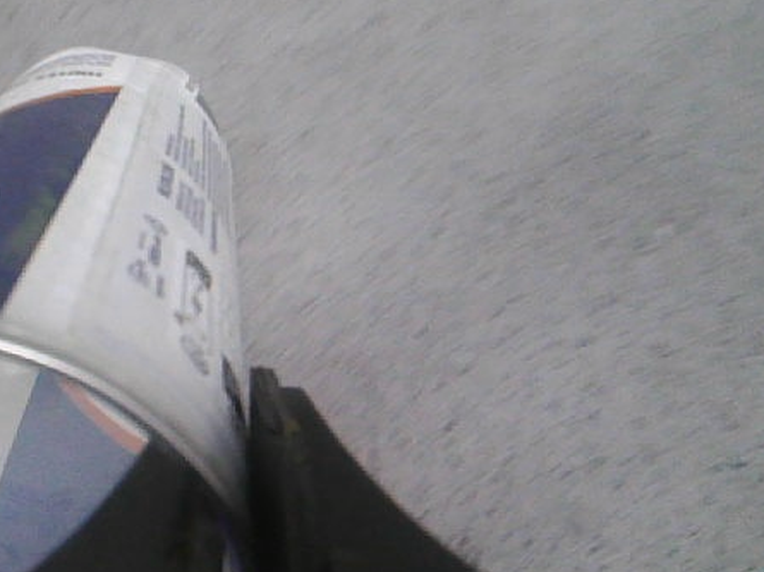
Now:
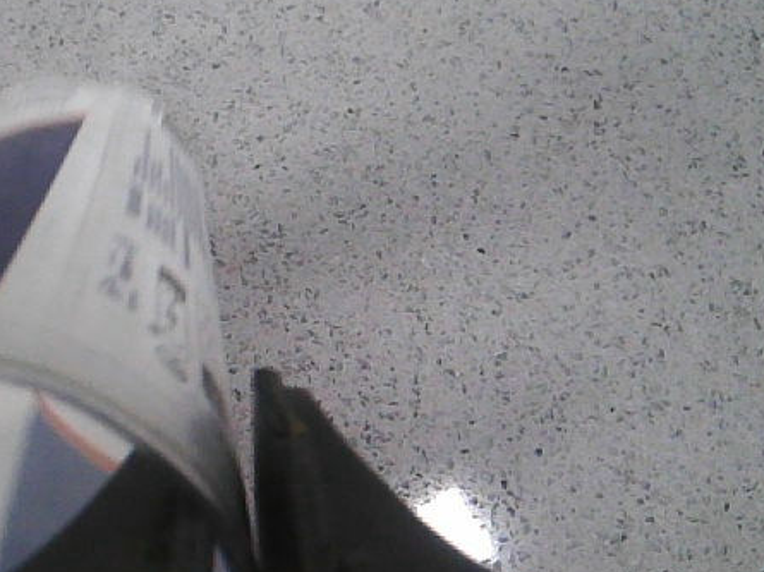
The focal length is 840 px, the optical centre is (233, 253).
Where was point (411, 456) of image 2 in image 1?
hidden
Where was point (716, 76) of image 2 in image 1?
[614, 164]
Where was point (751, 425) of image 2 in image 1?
[686, 471]
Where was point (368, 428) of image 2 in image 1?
hidden
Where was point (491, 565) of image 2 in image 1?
out of view
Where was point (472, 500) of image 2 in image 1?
hidden
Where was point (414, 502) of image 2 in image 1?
hidden
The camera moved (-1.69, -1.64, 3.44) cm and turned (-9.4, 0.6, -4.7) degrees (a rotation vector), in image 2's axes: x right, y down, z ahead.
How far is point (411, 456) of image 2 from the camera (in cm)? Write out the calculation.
Match in image 1: hidden, so can't triangulate
Depth ~ 27.7 cm
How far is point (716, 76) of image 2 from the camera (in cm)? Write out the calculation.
Match in image 1: (614, 164)
Lens distortion: small
With the camera's turn undone = (614, 164) rotated by (9.4, -0.6, 4.7) degrees = (626, 54)
Disparity in x = 626 - 716 = -90 px
Pixels from centre = 626 - 233 = 393 px
Depth = (focal length * move right - pixels from centre * move ahead) / disparity = (840 * (-1.69) - 393 * 3.44) / (-90) = (-1419.6 - 1351.92) / (-90) = -2771.52 / (-90) = 30.8 cm
